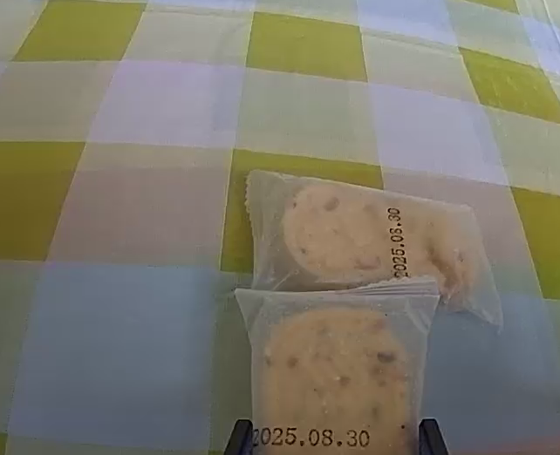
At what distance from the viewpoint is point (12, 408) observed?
0.13 metres

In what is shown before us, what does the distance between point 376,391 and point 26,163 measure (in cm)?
15.2

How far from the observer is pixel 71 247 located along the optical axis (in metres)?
0.17

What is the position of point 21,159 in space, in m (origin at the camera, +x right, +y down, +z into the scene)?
(-0.099, -0.029, 0.189)

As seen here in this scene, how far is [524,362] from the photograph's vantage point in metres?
0.16

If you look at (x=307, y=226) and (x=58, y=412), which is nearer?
(x=58, y=412)

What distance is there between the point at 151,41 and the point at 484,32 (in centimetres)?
19.2

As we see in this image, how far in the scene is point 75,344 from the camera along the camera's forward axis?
0.480 feet

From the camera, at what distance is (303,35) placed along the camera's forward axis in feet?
0.86

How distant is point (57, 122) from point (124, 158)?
0.04 m

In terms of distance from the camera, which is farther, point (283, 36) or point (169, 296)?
point (283, 36)

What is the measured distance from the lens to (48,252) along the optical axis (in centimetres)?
16.5

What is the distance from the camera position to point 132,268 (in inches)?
6.48

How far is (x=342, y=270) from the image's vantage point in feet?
0.48

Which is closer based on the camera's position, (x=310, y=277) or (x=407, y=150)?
(x=310, y=277)

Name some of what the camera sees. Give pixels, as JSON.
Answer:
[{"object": "clear-wrapped biscuit packet", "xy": [330, 412]}]

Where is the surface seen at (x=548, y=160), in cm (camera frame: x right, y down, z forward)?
(12.4, -3.5, 22.9)

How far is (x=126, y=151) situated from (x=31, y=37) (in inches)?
4.11
